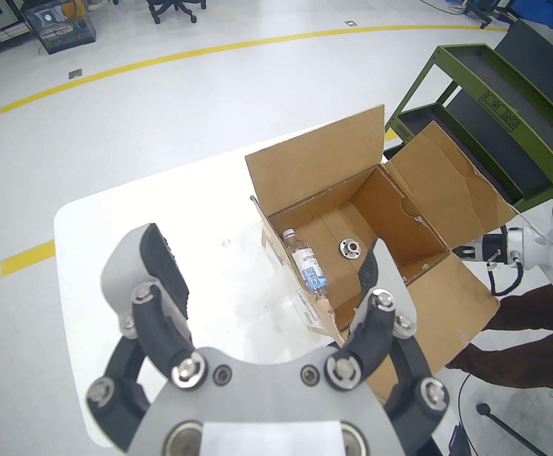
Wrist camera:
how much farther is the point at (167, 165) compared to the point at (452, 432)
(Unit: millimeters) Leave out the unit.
690

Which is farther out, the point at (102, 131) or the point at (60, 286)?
point at (102, 131)

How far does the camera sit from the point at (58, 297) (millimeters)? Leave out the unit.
967

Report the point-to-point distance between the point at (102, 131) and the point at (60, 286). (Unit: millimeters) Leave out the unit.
1392

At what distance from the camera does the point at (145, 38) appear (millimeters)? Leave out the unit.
1815

